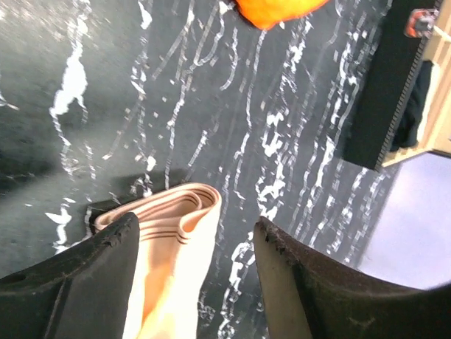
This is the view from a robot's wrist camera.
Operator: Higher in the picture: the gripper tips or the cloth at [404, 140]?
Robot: the cloth at [404, 140]
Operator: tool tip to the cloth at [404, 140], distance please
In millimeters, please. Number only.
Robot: 342
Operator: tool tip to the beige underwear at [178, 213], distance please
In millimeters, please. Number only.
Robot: 66
